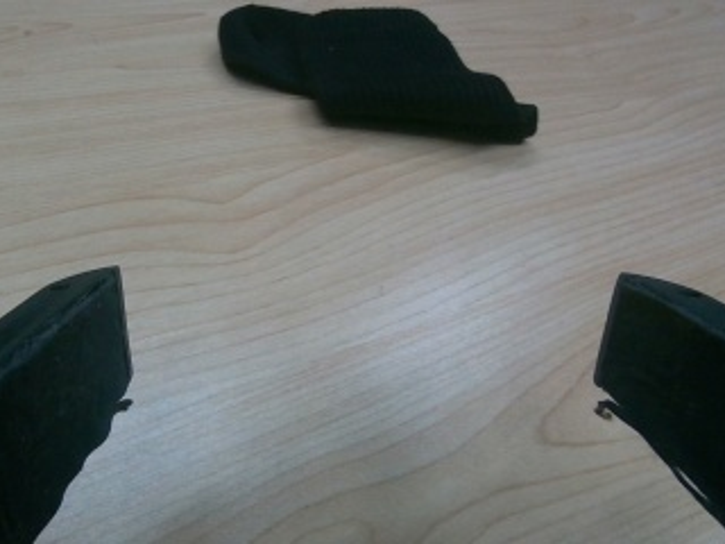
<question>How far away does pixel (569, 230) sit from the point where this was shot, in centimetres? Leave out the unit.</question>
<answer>19.8</answer>
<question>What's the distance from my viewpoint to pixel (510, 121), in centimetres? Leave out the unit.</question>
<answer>21.3</answer>
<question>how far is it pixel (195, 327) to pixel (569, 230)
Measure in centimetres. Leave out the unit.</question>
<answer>14.5</answer>
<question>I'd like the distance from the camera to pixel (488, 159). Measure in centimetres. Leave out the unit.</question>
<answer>22.2</answer>
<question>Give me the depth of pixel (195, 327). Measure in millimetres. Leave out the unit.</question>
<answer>142</answer>
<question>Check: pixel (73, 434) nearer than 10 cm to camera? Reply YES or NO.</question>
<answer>YES</answer>
